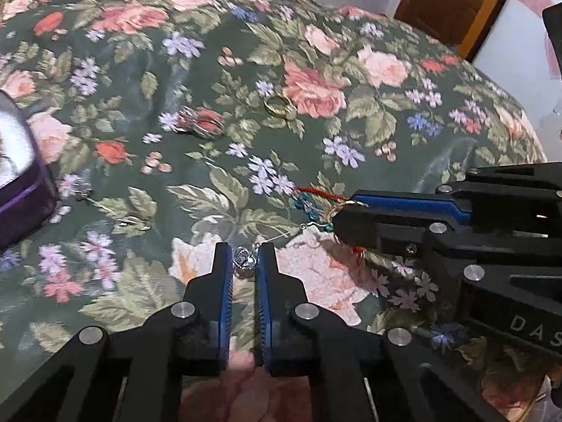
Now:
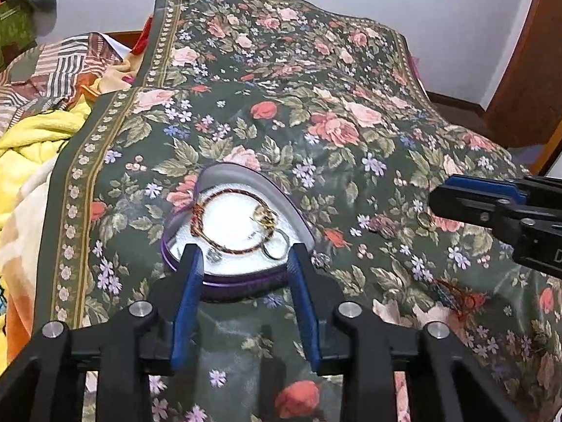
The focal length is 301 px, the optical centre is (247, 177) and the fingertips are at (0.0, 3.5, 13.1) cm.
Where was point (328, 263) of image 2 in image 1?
[88, 190]
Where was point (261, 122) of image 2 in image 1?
[44, 36]
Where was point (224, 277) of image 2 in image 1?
out of view
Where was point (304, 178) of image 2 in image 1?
[85, 85]
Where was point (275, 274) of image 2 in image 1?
out of view
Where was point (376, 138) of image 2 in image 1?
[193, 16]
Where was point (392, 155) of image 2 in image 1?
[216, 30]
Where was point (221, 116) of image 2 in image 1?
[7, 46]
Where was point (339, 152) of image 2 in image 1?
[129, 40]
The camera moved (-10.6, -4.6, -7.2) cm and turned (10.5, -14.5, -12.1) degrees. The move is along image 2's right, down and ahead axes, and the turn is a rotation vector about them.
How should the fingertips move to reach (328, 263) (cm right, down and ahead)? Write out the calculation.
Same point in image 1: (88, 190)
Lens distortion: too large to triangulate
Depth by eye: about 21.8 cm
Right of the camera: about 6.3 cm
Down from the camera: about 6.6 cm
From the fingertips = (right, down, depth) - fingertips = (6.3, 6.6, 21.8) - (0.0, 3.5, 13.1) = (6.3, 3.1, 8.7) cm
If I closed now, would that point be between the fingertips? no
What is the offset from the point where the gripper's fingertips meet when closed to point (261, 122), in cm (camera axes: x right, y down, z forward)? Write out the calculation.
Same point in image 1: (44, 36)
Lens distortion: too large to triangulate
Depth by eye: about 31.0 cm
Right of the camera: about 1.6 cm
Down from the camera: about -5.8 cm
From the fingertips = (right, down, depth) - fingertips = (1.6, -5.8, 31.0) - (0.0, 3.5, 13.1) = (1.6, -9.3, 17.9) cm
If I closed now, would that point be between the fingertips? no
